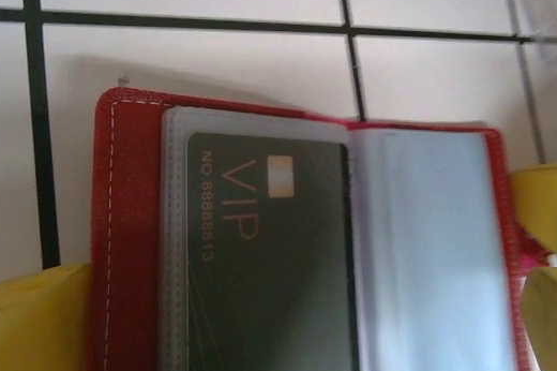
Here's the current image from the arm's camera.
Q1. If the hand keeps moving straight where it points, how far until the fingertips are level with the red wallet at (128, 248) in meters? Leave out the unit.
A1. 0.005

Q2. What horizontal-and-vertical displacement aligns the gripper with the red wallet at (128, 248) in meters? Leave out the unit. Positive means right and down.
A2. -0.042, -0.006

